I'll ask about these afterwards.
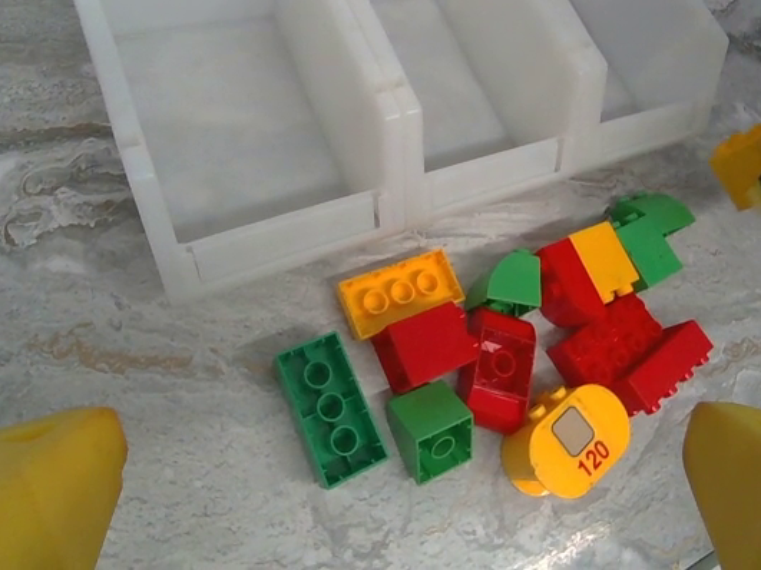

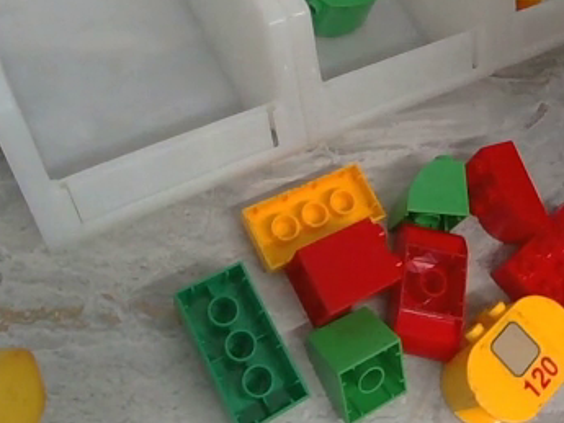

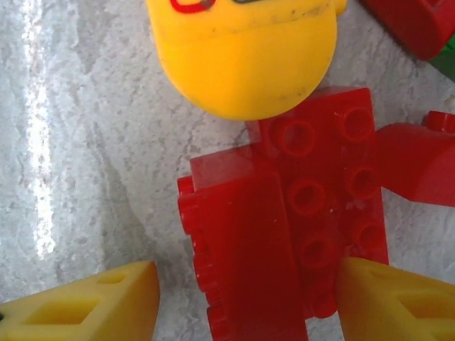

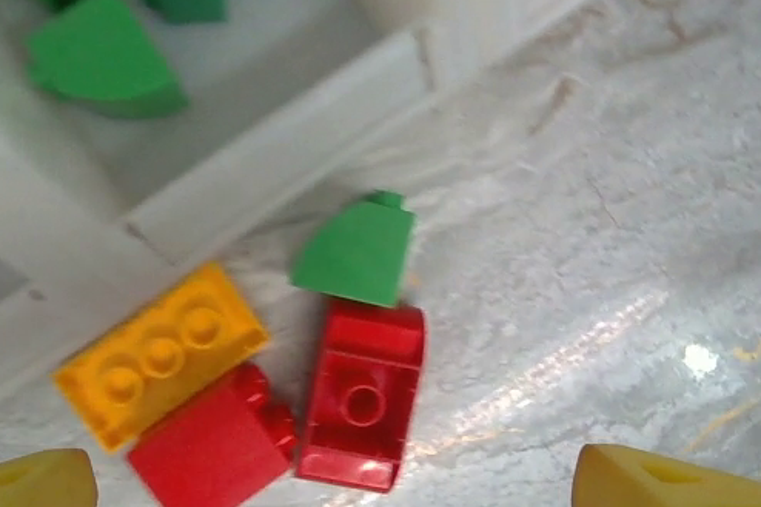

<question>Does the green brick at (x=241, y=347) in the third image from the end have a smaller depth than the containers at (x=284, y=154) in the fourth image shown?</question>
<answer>no</answer>
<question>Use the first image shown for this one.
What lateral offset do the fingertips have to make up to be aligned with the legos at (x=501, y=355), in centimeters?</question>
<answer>right: 5.3 centimetres</answer>
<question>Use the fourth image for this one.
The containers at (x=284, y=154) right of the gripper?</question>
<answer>no</answer>
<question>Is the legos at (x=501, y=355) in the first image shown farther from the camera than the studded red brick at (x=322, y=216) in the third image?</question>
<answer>yes</answer>
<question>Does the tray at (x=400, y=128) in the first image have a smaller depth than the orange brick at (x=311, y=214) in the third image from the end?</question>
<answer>yes</answer>
